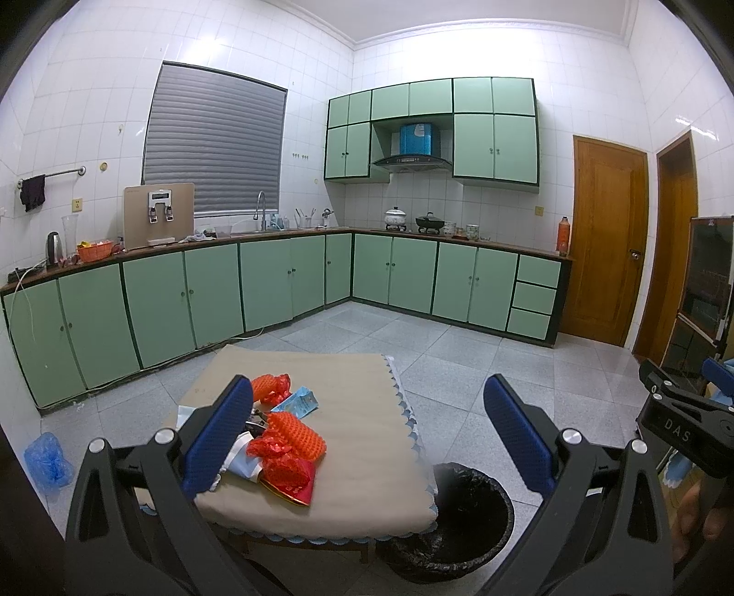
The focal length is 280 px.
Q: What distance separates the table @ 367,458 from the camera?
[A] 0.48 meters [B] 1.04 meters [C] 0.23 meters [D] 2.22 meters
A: [A]
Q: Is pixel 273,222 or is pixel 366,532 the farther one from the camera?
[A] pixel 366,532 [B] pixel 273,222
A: [B]
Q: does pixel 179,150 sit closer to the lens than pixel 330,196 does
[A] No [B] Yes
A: [B]
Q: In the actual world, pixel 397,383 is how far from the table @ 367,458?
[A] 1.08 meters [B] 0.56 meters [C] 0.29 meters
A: [C]
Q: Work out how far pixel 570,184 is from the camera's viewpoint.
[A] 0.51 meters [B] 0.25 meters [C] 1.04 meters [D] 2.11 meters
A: [D]
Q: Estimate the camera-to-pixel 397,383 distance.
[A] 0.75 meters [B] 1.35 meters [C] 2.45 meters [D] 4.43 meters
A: [A]
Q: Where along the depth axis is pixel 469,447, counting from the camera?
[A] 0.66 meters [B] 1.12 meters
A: [B]
